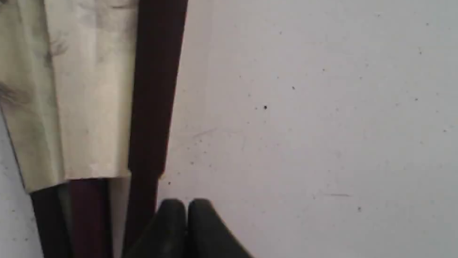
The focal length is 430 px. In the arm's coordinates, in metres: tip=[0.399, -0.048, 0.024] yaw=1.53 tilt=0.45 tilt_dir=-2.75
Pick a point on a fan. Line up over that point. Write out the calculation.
Fan: at (76, 100)
Going straight down, the gripper lands at: (203, 215)
Gap right in the picture ≈ -0.041 m
Gap up in the picture ≈ 0.040 m
Picture right, in the arm's axes = (cos(yaw), sin(yaw)) = (cos(1.53), sin(1.53)) = (0.041, 0.999)
Picture up, in the arm's axes = (-sin(yaw), cos(yaw)) = (-0.999, 0.041)
Move = gap right × picture right + gap up × picture up = -0.041 × (0.041, 0.999) + 0.040 × (-0.999, 0.041) = (-0.042, -0.039) m
Target = tip + move = (0.399, -0.048) + (-0.042, -0.039) = (0.357, -0.087) m
Distance to move = √((-0.042)² + (-0.039)²) = 0.057 m
Already lined up (within 0.02 m)? 0.057 ≥ 0.02, so no
